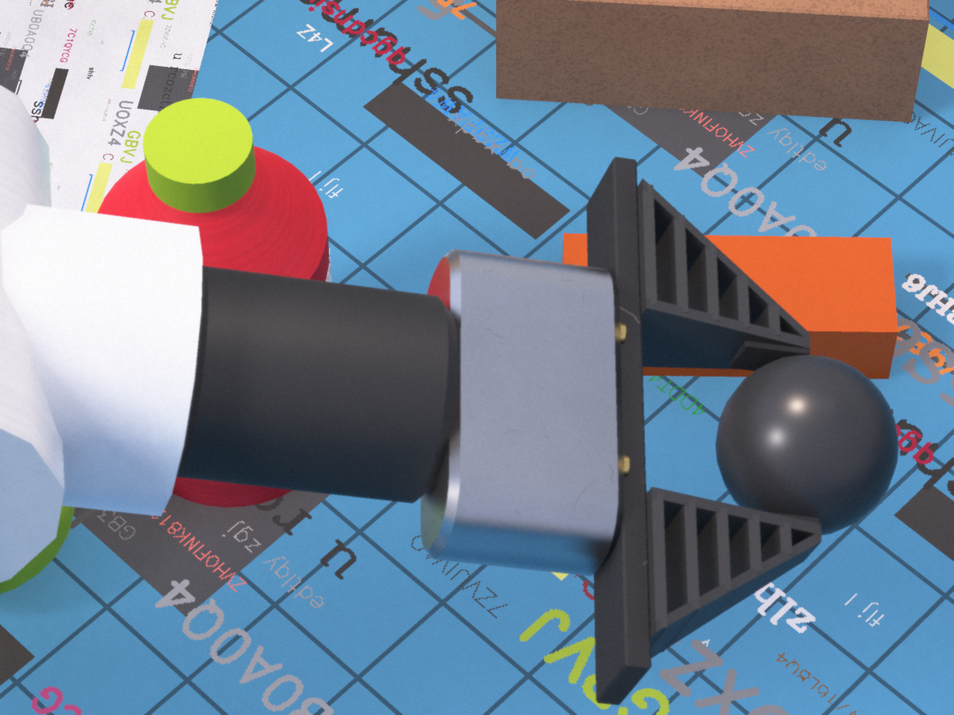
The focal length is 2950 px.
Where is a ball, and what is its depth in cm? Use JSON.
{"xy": [808, 441], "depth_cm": 67.2}
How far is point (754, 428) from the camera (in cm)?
67.8
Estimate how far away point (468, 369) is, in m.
0.662
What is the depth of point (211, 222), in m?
0.811
